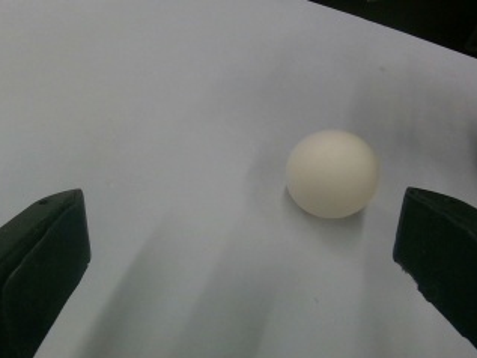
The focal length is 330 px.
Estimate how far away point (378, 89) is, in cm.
24.6
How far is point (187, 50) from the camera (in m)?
0.24
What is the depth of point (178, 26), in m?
0.26
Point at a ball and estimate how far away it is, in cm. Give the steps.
Location: (331, 175)
Edge pixels: (286, 174), (376, 174)
Size in the image = 376 - 286 = 90 px
Physical size ≈ 3.7 cm
Distance from the camera = focal length × physical size / size in the image = 330 × 3.7 / 90 = 13.6 cm
